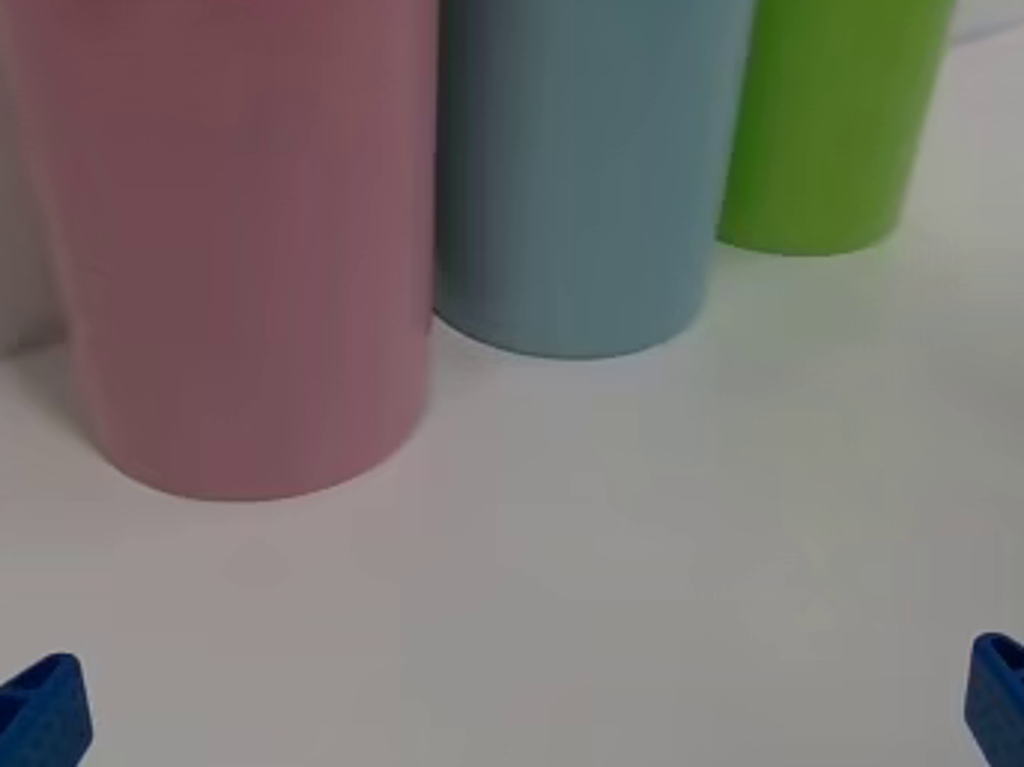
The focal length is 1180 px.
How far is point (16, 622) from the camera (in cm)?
41.7
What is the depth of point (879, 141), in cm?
62.9
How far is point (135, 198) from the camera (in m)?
0.397
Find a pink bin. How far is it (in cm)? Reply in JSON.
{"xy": [216, 150], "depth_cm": 38.6}
